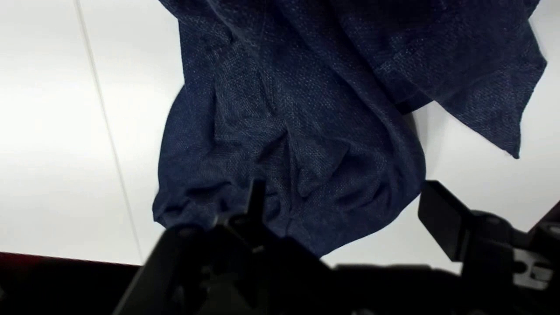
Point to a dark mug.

no dark mug in view

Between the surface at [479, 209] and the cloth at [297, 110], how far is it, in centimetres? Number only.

42.4

